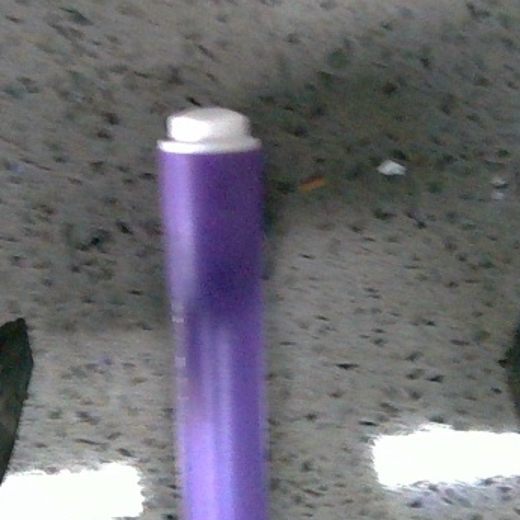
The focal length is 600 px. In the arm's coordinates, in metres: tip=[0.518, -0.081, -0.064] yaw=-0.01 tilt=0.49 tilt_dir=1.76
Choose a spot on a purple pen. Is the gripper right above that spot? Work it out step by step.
Purple pen: at (210, 159)
Going straight down, the gripper lands at: (264, 347)
Gap right in the picture ~ -0.008 m
Gap up in the picture ~ 0.031 m
Picture right, in the arm's axes = (cos(yaw), sin(yaw)) = (cos(-0.01), sin(-0.01)) = (1.000, -0.010)
Picture up, in the arm's axes = (-sin(yaw), cos(yaw)) = (0.010, 1.000)
Move = gap right * picture right + gap up * picture up = -0.008 * (1.000, -0.010) + 0.031 * (0.010, 1.000) = (-0.008, 0.031) m
Goal = tip + move = (0.518, -0.081) + (-0.008, 0.031) = (0.510, -0.050) m
Distance to move = sqrt((-0.008)**2 + 0.031**2) = 0.032 m
Lined up (within 0.02 m)? 0.032 >= 0.02, so no
